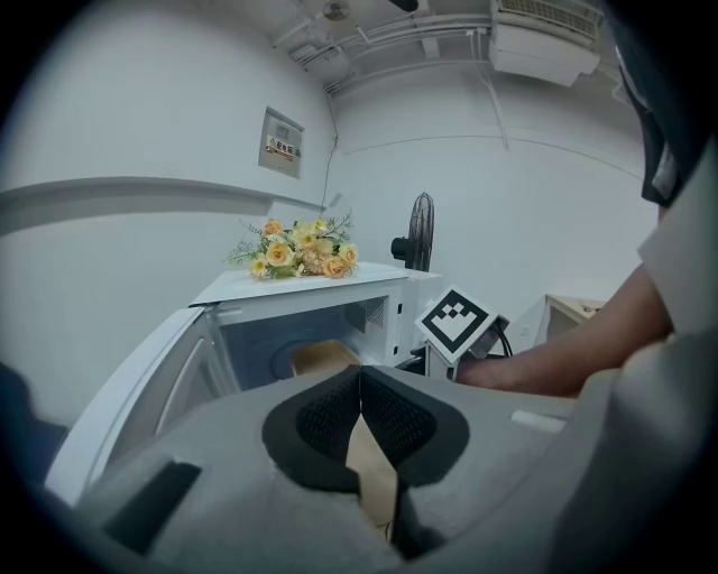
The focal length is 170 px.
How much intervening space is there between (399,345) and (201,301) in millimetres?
374

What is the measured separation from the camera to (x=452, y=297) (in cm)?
17.3

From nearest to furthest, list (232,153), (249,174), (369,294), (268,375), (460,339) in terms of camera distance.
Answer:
1. (460,339)
2. (369,294)
3. (268,375)
4. (232,153)
5. (249,174)

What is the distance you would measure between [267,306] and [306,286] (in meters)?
0.06

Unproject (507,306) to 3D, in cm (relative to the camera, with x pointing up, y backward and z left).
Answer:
(-21.4, -127.8, -138.4)

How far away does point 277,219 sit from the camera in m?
1.31

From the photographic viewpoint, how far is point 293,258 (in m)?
0.27

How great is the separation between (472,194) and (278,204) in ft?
5.52

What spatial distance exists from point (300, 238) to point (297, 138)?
1.67 meters

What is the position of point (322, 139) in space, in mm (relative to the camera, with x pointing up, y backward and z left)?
(1569, -1498, 393)

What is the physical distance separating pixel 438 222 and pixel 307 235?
1.46 m

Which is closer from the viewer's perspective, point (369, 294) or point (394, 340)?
point (369, 294)

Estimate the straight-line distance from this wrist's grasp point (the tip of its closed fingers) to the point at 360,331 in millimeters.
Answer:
330

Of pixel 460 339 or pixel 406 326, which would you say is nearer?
pixel 460 339

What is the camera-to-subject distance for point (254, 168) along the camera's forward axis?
967 millimetres

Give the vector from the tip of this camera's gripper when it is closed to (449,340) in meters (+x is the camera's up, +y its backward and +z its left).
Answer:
(-0.002, -0.039, -0.080)

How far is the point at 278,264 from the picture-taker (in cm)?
26.1

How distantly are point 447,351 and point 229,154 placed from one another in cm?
144.5

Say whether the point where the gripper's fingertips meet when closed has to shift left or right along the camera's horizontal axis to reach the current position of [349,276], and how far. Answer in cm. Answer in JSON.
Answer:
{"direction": "left", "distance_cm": 2.5}

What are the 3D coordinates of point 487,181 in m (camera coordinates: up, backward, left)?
(0.901, -1.142, -1.125)

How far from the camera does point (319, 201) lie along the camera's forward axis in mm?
1647

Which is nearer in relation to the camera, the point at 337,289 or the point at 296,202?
the point at 337,289

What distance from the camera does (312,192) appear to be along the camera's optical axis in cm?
153.7

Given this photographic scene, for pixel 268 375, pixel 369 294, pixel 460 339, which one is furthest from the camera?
pixel 268 375

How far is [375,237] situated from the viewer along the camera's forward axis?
168.2cm

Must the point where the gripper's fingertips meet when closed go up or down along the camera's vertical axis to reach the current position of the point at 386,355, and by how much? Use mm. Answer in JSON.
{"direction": "down", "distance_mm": 109}

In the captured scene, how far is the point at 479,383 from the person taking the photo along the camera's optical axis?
0.13 metres
